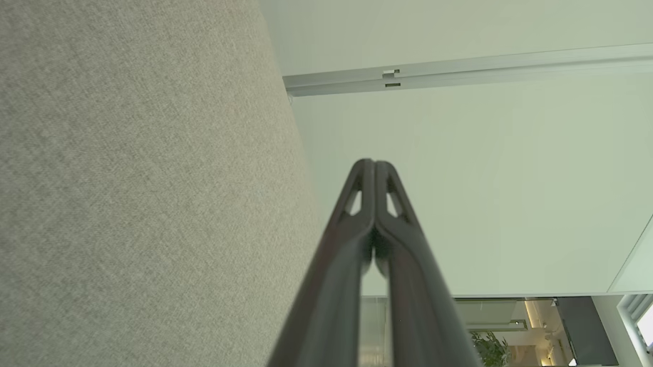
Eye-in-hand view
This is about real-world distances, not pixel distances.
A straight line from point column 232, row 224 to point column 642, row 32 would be 78.1 centimetres long.
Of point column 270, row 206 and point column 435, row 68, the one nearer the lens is point column 270, row 206.
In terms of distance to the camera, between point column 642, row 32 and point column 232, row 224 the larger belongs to point column 642, row 32.
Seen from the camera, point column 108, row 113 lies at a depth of 16.9 centimetres.
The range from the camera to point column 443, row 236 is 108.3 centimetres.
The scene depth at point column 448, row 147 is 83.1 centimetres.
